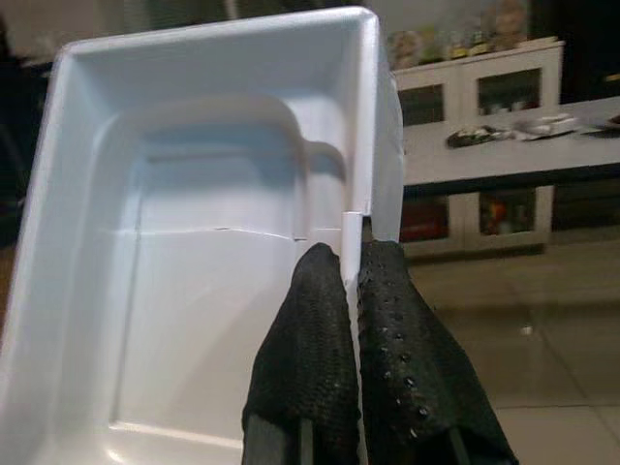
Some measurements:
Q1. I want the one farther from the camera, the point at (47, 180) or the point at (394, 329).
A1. The point at (47, 180)

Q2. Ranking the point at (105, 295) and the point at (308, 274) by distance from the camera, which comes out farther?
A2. The point at (105, 295)

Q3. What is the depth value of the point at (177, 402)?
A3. About 121 mm

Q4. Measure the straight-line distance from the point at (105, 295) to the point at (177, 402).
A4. About 42 mm

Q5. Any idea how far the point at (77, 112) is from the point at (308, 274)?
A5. About 97 mm

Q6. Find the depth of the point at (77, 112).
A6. About 122 mm

